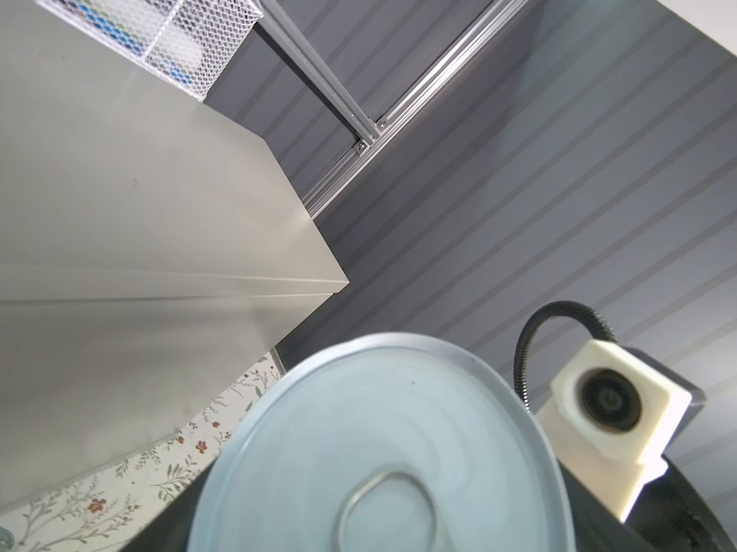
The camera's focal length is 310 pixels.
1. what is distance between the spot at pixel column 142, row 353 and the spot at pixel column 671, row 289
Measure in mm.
649
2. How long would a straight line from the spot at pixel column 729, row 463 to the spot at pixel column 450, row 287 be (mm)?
448
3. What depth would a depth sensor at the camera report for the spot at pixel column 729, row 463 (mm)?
403
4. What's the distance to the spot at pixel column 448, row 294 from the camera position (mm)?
600
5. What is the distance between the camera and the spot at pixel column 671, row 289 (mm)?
444
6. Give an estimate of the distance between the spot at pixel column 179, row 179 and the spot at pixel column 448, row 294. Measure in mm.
487
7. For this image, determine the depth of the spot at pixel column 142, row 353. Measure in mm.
213
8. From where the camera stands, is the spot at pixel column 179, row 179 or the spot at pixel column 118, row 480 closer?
spot at pixel column 179, row 179
